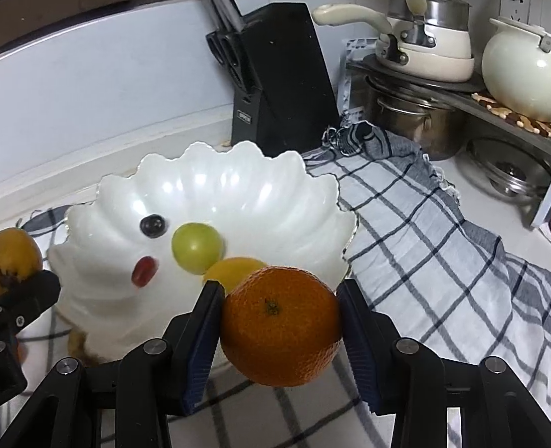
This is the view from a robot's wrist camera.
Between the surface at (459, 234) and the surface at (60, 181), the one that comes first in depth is the surface at (459, 234).
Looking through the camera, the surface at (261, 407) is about twenty-one centimetres away.
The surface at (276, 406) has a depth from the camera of twenty-one centimetres.
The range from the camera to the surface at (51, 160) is thirty-nine centimetres.
